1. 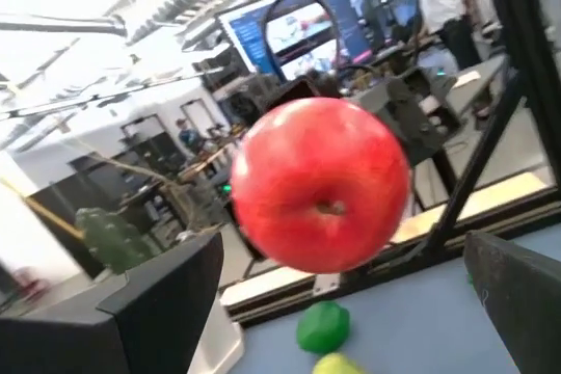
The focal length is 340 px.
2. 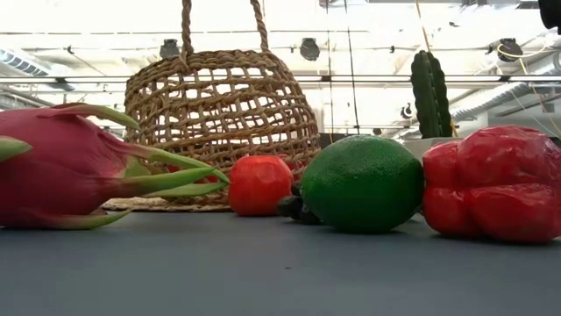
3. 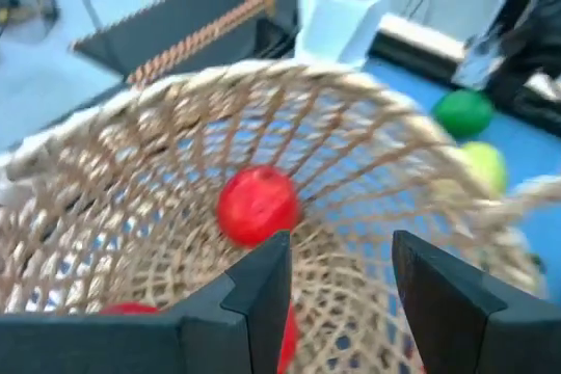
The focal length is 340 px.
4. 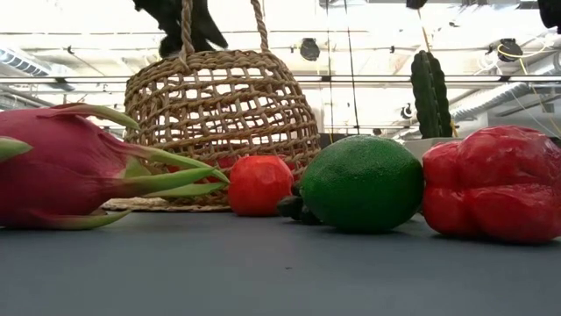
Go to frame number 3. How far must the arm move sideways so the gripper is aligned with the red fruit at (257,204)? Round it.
6 cm to the left
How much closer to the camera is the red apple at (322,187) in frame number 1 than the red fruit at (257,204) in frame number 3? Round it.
18 cm
